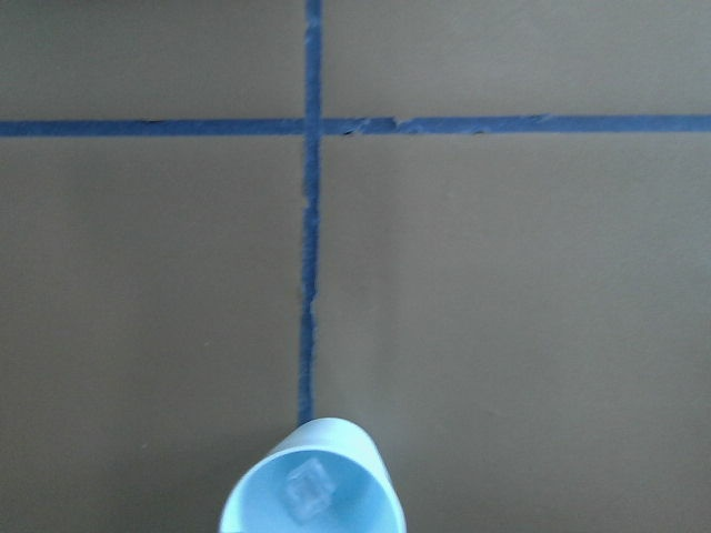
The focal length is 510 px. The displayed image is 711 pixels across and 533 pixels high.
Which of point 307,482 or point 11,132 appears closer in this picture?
point 307,482

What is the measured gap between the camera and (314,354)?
0.30m

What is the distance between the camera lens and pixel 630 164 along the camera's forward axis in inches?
11.56

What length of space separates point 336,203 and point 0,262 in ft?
0.67

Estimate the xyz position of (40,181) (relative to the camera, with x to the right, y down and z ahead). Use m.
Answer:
(-0.189, -0.050, 0.306)

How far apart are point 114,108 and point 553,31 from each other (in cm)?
26.1

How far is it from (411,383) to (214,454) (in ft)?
0.40

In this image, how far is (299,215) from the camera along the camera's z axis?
0.30m

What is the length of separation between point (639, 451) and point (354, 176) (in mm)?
226

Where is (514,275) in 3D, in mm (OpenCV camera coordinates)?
(91, 6, 295)

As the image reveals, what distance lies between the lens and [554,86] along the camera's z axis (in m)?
0.30

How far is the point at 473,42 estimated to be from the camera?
0.979ft

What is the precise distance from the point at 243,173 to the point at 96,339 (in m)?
0.13

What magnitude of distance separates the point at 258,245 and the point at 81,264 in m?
0.11

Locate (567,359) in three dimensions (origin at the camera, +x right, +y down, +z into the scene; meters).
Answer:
(0.120, 0.054, 0.293)

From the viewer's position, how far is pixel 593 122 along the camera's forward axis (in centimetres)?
29.5

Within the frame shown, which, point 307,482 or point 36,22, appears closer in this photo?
point 307,482

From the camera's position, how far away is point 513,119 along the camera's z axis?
0.30 meters

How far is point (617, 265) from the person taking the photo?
293 millimetres

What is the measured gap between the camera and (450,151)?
298mm
